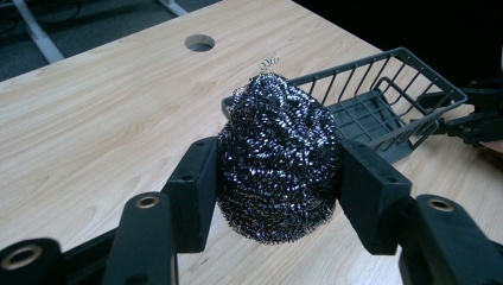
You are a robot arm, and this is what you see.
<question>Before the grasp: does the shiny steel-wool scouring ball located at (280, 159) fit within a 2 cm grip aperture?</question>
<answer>nope</answer>
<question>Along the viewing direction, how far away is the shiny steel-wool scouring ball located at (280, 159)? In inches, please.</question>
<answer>Maybe 3 in.</answer>
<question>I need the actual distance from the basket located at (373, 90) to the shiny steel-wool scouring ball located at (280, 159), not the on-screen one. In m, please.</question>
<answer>Roughly 0.31 m.</answer>
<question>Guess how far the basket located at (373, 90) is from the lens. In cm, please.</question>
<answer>I'd estimate 34 cm.</answer>
